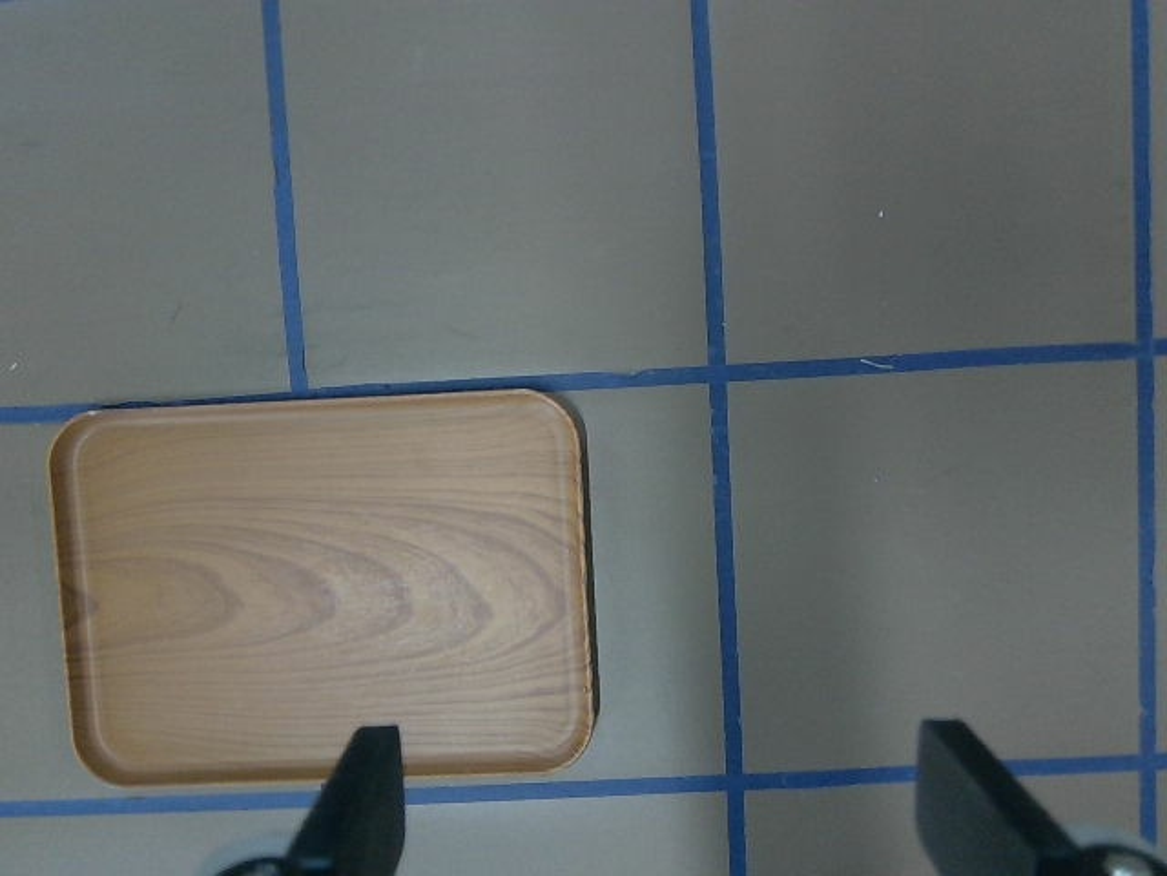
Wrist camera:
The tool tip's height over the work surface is 33.6 centimeters.
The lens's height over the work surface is 49.2 centimeters.
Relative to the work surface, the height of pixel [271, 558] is 0.0 centimeters.
